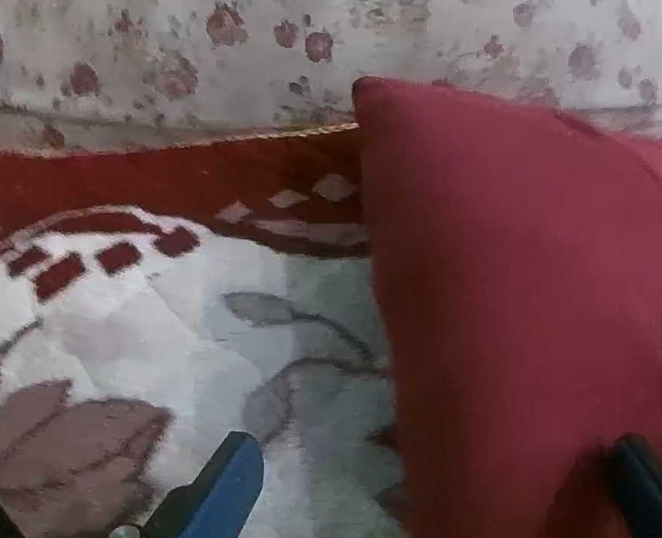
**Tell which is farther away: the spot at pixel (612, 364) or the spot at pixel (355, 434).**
the spot at pixel (355, 434)

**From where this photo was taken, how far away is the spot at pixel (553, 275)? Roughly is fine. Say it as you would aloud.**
twelve centimetres

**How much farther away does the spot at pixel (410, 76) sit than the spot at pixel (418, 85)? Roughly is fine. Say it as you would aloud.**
eight centimetres

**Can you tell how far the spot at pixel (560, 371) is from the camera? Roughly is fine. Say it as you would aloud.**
ten centimetres

